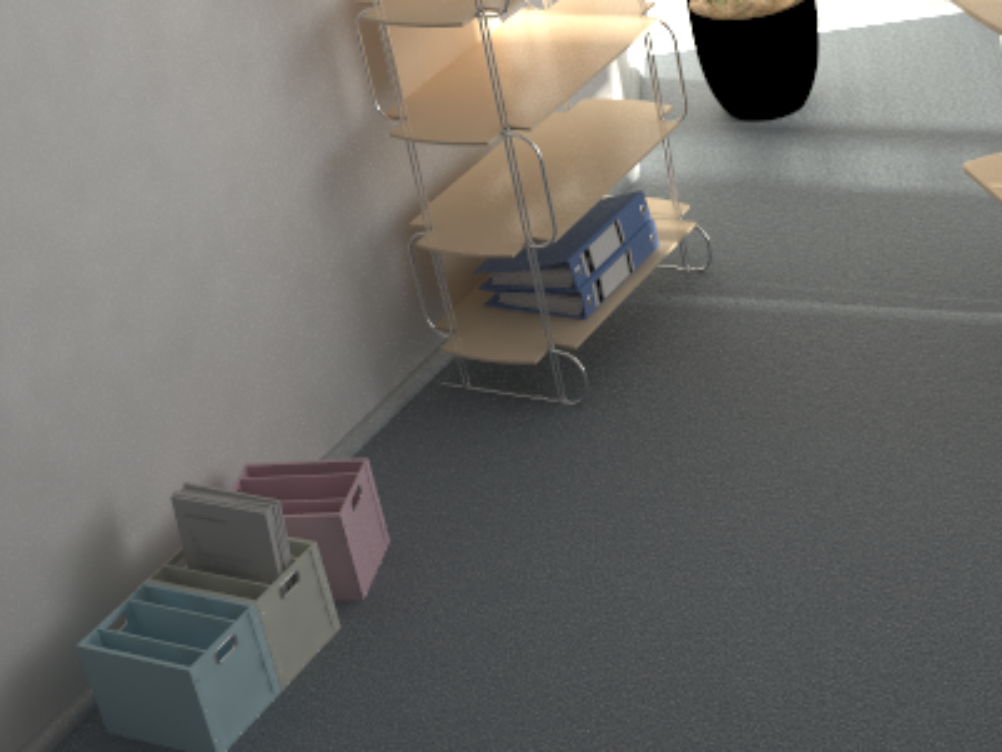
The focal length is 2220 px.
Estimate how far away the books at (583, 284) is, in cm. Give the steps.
Edges: (489, 303), (656, 242)
True size ~ 38.5 cm
Size in pixels = sqrt((656 - 489)**2 + (303 - 242)**2) = 178 px
Distance = focal length * true size / size in pixels = 2220 * 38.5 / 178 = 480.2 cm
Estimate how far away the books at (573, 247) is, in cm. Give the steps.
Edges: (496, 282), (647, 202)
True size ~ 36.8 cm
Size in pixels = sqrt((647 - 496)**2 + (282 - 202)**2) = 171 px
Distance = focal length * true size / size in pixels = 2220 * 36.8 / 171 = 477.8 cm
